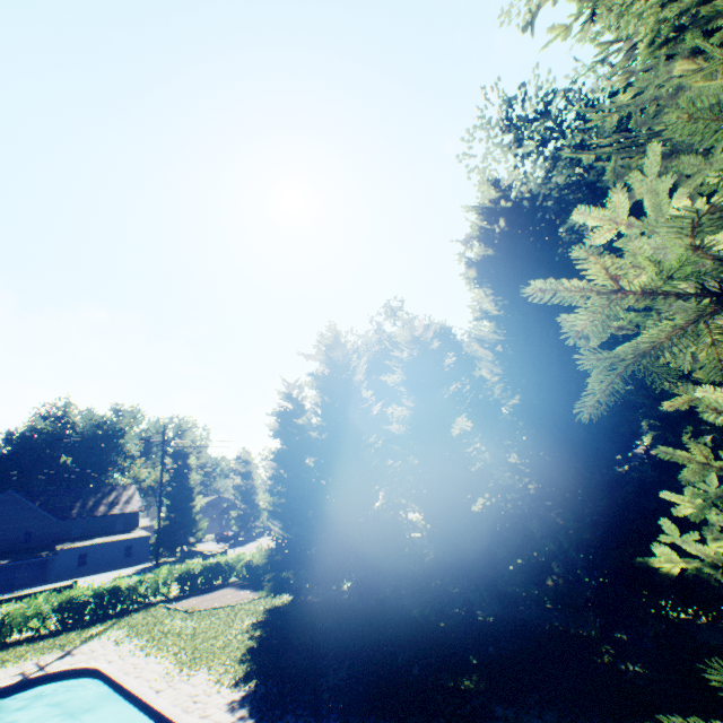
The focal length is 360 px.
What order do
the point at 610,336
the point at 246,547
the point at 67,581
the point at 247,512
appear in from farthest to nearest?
the point at 247,512, the point at 246,547, the point at 67,581, the point at 610,336

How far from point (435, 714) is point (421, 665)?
7.99 ft

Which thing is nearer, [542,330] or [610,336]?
[610,336]

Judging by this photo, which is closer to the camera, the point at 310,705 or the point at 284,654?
the point at 310,705

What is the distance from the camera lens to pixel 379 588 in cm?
1498

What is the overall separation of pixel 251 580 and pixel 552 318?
2575cm

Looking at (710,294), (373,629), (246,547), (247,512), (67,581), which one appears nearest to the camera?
(710,294)

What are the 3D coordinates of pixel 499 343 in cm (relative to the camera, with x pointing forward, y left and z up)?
(1310, -502, 63)

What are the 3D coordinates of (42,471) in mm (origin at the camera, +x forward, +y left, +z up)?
(60938, 53796, -18567)

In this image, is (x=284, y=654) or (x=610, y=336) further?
(x=284, y=654)

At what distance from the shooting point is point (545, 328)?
11688mm

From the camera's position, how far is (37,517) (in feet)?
154

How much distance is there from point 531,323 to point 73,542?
59700 mm

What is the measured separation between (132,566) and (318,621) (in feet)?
146

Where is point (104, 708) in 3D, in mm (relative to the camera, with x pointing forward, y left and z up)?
(12875, 9153, -12372)

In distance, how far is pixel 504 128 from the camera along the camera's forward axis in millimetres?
20359

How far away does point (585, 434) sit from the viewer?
10164 mm

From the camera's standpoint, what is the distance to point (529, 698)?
8336mm

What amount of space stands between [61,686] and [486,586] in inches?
656

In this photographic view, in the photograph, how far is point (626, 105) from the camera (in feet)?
27.0

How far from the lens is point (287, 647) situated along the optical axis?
43.0 ft

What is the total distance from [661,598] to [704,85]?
11021 millimetres

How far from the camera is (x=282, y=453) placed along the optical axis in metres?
20.1
